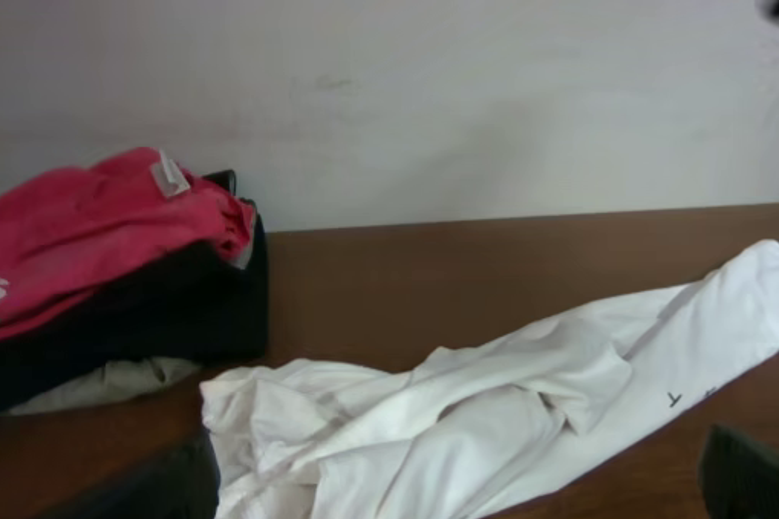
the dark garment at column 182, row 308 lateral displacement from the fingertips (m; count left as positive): 0.215
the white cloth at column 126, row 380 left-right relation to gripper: left
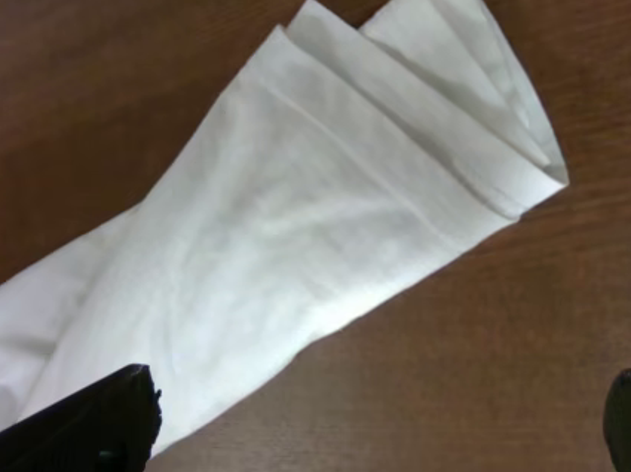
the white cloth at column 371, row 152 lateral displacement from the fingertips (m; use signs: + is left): 0.004
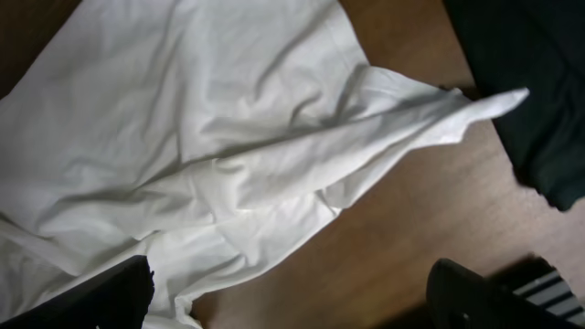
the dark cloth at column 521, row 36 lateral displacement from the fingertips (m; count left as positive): -0.195
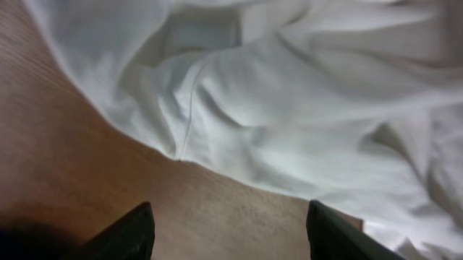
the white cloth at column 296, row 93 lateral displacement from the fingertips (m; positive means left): -0.039
